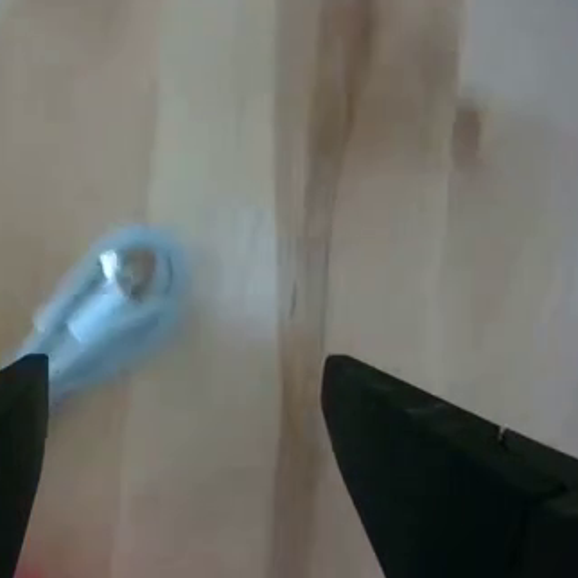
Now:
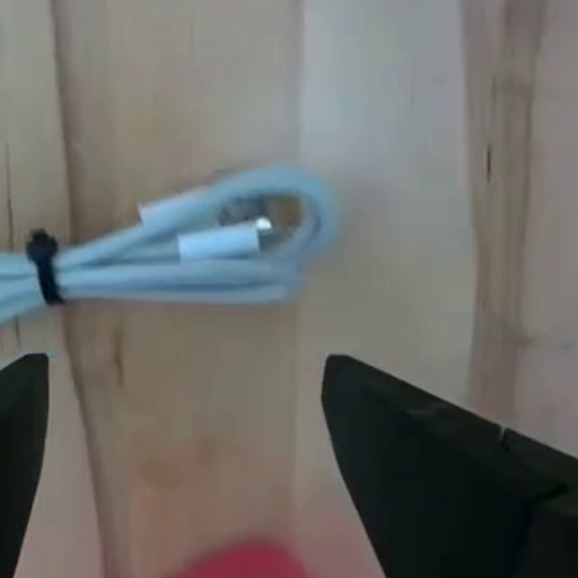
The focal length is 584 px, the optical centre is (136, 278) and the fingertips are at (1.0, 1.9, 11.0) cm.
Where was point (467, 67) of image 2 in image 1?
[278, 221]
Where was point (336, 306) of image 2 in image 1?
[163, 406]
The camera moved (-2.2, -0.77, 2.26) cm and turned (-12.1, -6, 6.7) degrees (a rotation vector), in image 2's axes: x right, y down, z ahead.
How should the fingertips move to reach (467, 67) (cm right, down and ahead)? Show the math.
Match in image 1: (278, 221)
Lens distortion: small
Corrected for the turn = (278, 221) rotated by (12.1, 6, -6.7) degrees = (338, 66)
Shift in x = 338 - 467 = -129 px
Pixels from centre = 338 - 136 = 202 px
Depth = (focal length × move right - pixels from centre × move ahead) / shift = (584 × (-2.2) - 202 × 2.26) / (-129) = (-1284.8 - 456.52) / (-129) = -1741.32 / (-129) = 13.5 cm
Right of the camera ≈ 7.8 cm
Down from the camera ≈ -4.9 cm
Offset = (right, down, depth) - fingertips = (7.8, -4.9, 13.5) - (1.0, 1.9, 11.0) = (6.8, -6.8, 2.5) cm
Between the fingers? no
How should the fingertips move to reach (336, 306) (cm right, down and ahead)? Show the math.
Match in image 1: (163, 406)
Lens distortion: small
Corrected for the turn = (163, 406) rotated by (12.1, 6, -6.7) degrees = (231, 274)
Shift in x = 231 - 336 = -105 px
Pixels from centre = 231 - 136 = 95 px
Depth = (focal length × move right - pixels from centre × move ahead) / shift = (584 × (-2.2) - 95 × 2.26) / (-105) = (-1284.8 - 214.7) / (-105) = -1499.5 / (-105) = 14.3 cm
Right of the camera = (x - centre x) × depth / focal length = (336 - 136) × 14.3 / 584 = 4.9 cm
Down from the camera = (y - centre y) × depth / focal length = (306 - 278) × 14.3 / 584 = 0.7 cm
Offset = (right, down, depth) - fingertips = (4.9, 0.7, 14.3) - (1.0, 1.9, 11.0) = (3.9, -1.2, 3.3) cm
Between the fingers? no
